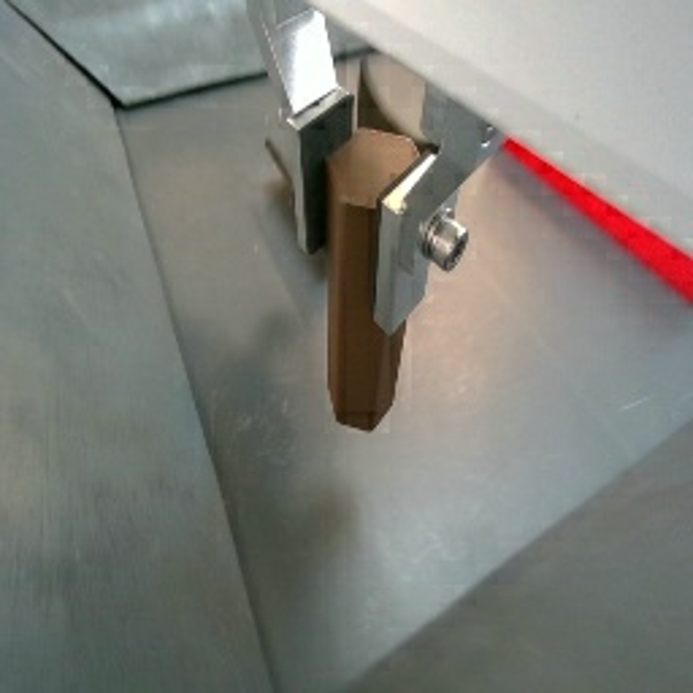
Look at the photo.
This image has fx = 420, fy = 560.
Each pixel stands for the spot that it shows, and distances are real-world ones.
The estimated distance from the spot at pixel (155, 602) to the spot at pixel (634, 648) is 193 mm.
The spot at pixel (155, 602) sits 181 mm from the camera.
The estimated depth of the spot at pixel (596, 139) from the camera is 61 mm.
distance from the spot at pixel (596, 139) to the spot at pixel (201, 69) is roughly 541 mm
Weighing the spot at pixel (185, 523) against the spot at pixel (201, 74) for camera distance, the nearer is the spot at pixel (185, 523).
